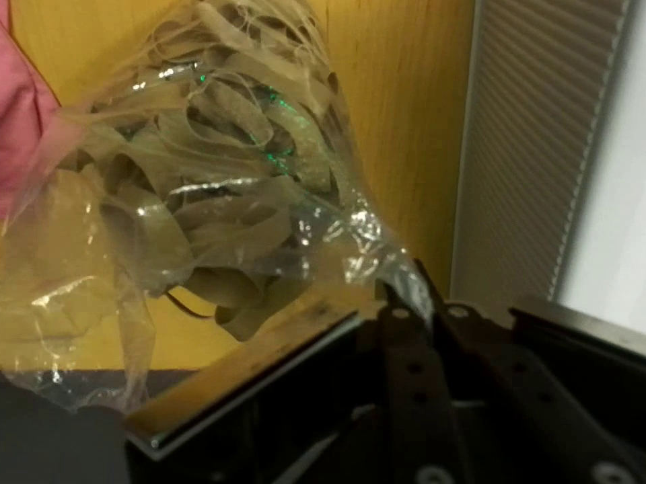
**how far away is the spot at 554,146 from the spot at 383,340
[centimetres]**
roughly 15.1 centimetres

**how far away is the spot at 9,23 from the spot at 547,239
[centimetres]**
roughly 35.0 centimetres

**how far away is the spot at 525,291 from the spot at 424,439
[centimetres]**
roughly 20.9 centimetres

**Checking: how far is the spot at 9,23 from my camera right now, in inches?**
roughly 12.5 inches

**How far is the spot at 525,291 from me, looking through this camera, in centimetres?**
roughly 27.1 centimetres

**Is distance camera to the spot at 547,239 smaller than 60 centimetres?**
yes

